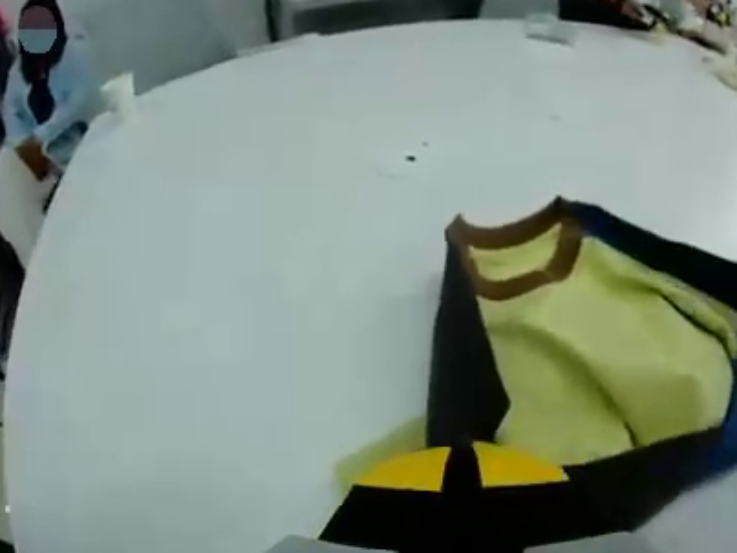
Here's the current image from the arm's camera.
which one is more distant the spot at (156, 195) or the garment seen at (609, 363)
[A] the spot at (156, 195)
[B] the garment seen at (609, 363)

[A]

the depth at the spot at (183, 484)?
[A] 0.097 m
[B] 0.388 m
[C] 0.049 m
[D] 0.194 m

[D]

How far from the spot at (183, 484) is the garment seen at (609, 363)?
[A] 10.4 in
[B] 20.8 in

[A]

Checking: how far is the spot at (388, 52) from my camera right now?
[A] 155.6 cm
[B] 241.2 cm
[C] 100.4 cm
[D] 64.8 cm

[D]

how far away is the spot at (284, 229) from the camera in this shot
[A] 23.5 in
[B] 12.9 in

[B]

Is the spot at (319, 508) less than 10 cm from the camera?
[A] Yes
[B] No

[B]

